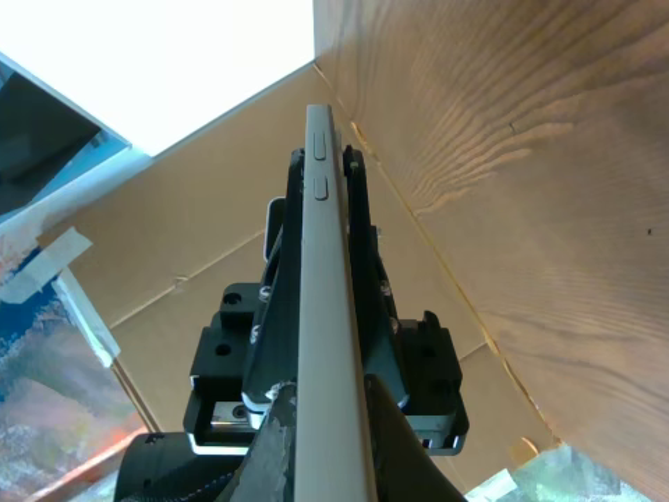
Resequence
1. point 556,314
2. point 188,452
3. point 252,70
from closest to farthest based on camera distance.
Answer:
point 188,452
point 556,314
point 252,70

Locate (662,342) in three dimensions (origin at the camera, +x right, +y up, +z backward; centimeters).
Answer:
(25.6, -7.1, -36.0)

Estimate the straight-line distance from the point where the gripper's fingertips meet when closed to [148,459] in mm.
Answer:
159

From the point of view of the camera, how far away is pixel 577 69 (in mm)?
278

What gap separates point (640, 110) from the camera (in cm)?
25.5

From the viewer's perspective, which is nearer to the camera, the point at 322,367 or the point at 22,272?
the point at 322,367

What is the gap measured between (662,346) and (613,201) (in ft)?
0.444

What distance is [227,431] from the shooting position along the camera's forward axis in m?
0.161

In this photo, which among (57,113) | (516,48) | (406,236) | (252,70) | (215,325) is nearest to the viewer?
(215,325)

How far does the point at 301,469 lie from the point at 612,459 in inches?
27.65

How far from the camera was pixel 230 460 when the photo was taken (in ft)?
0.697

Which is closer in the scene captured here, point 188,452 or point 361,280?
point 361,280

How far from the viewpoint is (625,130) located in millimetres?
274

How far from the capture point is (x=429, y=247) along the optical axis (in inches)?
32.40

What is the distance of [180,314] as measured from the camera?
78.3 centimetres

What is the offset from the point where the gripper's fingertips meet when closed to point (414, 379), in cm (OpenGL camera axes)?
(3.3, -1.4, -7.5)

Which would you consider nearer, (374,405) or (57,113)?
(374,405)

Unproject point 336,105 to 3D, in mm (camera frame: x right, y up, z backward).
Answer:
(3, 267, -827)

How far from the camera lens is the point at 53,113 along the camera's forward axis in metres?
0.623

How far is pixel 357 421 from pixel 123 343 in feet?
2.651

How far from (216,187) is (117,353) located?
1.107ft

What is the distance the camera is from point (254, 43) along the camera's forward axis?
679mm

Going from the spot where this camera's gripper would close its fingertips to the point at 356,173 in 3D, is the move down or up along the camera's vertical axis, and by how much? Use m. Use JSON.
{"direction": "up", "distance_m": 0.057}

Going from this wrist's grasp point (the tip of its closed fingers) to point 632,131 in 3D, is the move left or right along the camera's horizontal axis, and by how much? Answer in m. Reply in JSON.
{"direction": "right", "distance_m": 0.178}

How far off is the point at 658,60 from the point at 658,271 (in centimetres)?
15.3

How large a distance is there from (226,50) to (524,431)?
80.7cm

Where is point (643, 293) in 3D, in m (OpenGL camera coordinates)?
(0.231, -0.032, -0.346)
